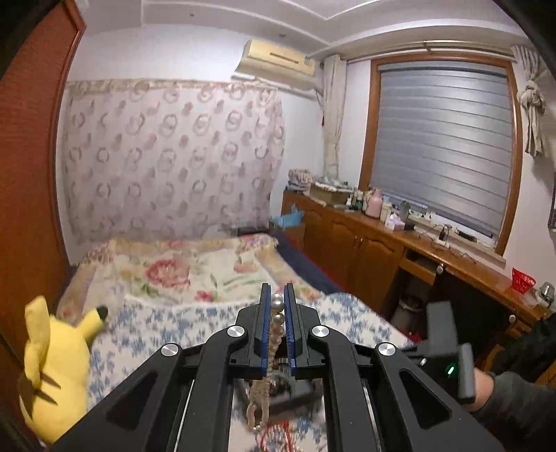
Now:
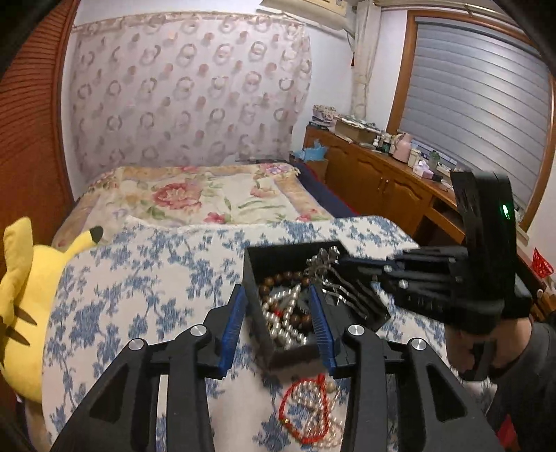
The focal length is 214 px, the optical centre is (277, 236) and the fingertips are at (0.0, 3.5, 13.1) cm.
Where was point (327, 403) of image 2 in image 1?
[291, 439]
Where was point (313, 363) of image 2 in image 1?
[281, 414]
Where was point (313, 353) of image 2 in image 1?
[282, 407]
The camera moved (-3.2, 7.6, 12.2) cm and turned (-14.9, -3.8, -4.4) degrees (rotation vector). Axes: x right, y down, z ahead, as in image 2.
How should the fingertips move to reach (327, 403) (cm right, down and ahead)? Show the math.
Match in image 1: (291, 439)
Lens distortion: too large to triangulate
Depth ≈ 15.1 cm
Right of the camera ≈ 4.7 cm
Down from the camera ≈ 15.5 cm
Offset = (right, down, depth) - fingertips = (4.7, 15.5, 15.1) - (0.0, 3.5, 13.1) = (4.7, 12.0, 2.0) cm
Would the fingertips close on that exact spot? no
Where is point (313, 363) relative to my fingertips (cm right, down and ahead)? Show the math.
Match in image 1: (281, 414)
Lens distortion: too large to triangulate
Depth ≈ 19.5 cm
Right of the camera ≈ 3.7 cm
Down from the camera ≈ 13.3 cm
Offset = (right, down, depth) - fingertips = (3.7, 13.3, 19.5) - (0.0, 3.5, 13.1) = (3.7, 9.8, 6.4) cm
Would the fingertips close on that exact spot? no
